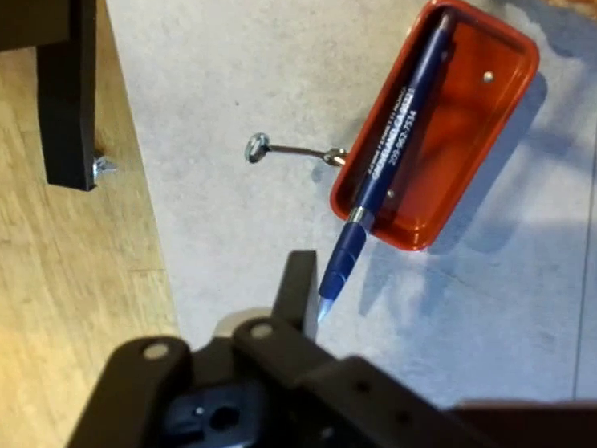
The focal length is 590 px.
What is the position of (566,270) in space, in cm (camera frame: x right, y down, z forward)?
(14.1, 2.5, 29.7)

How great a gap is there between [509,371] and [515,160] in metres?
0.128

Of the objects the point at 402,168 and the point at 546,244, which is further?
the point at 546,244

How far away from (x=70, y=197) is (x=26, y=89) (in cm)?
22.2

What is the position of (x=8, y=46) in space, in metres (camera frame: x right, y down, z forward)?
(-0.376, -0.234, 0.816)

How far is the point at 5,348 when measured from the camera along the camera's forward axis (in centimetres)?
144.5

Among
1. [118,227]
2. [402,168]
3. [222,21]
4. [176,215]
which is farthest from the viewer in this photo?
[118,227]

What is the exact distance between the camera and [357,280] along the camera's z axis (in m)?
0.320

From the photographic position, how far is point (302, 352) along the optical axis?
0.110 m

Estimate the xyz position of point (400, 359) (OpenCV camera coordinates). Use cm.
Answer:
(5.9, 7.8, 33.6)

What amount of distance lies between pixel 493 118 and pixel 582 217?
0.086 metres

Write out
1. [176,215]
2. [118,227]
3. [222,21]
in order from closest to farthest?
[222,21]
[176,215]
[118,227]

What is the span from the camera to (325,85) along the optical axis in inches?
11.03

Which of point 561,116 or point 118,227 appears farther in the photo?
point 118,227

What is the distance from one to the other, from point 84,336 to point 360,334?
1196 millimetres

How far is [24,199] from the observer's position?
1.273m

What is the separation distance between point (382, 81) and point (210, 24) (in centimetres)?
8.4

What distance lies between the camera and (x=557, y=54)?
0.834 ft

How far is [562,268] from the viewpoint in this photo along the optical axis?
0.297 m

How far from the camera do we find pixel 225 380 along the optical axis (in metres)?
0.115

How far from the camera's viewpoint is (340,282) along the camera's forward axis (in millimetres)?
256

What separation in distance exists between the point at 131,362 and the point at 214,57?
0.204 meters

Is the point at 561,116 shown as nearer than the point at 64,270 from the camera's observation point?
Yes
